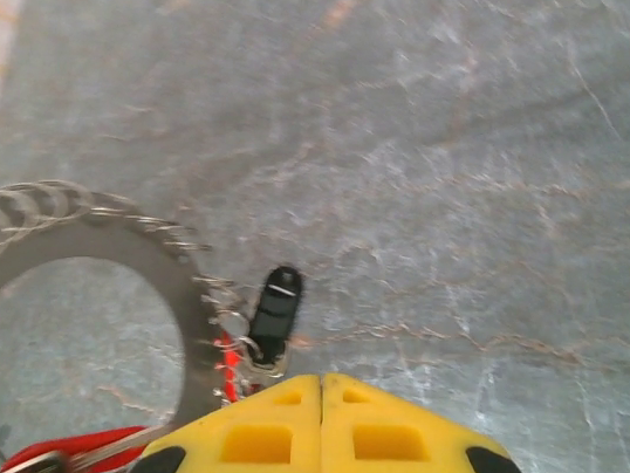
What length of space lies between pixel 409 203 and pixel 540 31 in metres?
0.08

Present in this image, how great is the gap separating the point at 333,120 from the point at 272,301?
9.4cm

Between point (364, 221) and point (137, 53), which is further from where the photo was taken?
point (137, 53)

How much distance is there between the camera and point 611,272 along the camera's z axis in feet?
0.47

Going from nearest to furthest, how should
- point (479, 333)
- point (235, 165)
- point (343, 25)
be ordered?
point (479, 333)
point (343, 25)
point (235, 165)

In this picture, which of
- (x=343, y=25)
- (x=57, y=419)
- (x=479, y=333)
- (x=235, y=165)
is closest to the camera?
(x=479, y=333)

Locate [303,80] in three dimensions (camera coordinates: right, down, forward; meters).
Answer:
(-0.006, -0.083, 0.242)

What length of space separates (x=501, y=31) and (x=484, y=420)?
0.15m

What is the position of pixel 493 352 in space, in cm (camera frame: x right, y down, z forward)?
(6.4, 4.1, 16.2)

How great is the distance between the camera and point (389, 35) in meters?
0.21

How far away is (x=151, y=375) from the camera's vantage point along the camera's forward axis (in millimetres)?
286

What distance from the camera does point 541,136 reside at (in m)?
0.16

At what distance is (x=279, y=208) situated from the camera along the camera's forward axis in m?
0.24

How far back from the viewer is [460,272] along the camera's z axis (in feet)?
0.57

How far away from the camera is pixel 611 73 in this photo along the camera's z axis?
150mm

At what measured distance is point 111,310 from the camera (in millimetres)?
327

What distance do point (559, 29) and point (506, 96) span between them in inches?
1.14

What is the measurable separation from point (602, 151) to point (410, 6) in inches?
4.30

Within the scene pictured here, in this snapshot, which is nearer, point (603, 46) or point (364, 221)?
point (603, 46)

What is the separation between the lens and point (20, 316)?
0.42 meters

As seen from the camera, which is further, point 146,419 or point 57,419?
point 57,419

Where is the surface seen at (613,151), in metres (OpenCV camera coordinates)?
(0.098, -0.028, 0.147)

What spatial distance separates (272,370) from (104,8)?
0.38 metres
